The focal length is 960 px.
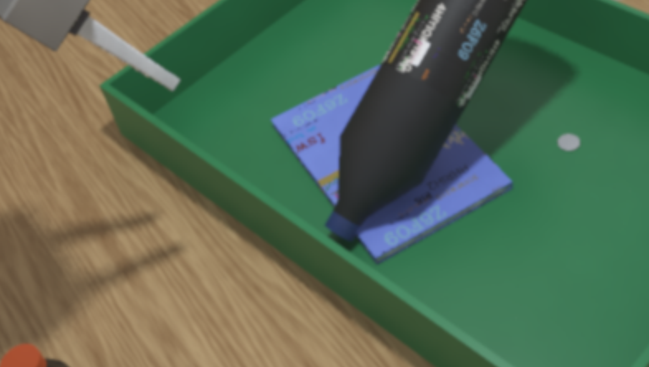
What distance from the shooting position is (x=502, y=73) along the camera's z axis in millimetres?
1010

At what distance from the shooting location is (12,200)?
101.6 centimetres

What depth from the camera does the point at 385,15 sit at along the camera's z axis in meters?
1.11

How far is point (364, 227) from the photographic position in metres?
0.89

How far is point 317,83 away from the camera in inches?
41.31

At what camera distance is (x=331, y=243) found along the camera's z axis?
31.88 inches

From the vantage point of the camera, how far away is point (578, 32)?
1007 mm
